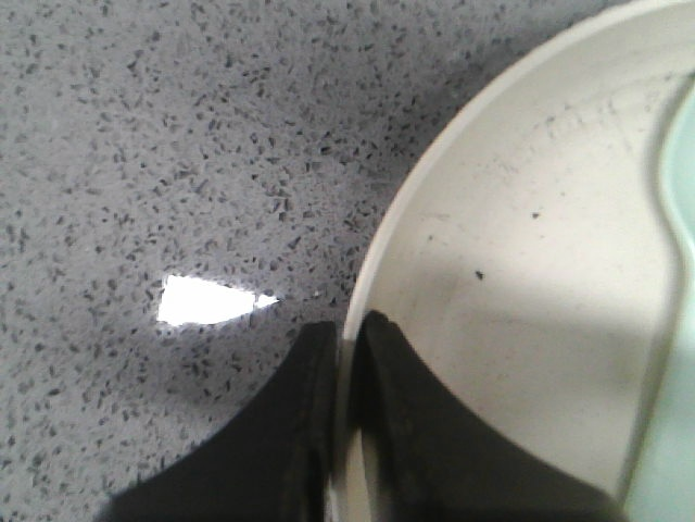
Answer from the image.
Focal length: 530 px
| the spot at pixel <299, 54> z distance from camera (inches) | 5.8 |
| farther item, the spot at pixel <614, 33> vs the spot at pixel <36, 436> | spot at pixel <36, 436> |
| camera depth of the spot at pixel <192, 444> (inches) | 5.9 |
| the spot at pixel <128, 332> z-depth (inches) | 5.9 |
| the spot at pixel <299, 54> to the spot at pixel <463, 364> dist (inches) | 3.8 |
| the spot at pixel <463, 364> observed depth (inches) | 5.8 |
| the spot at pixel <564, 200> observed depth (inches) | 5.6 |
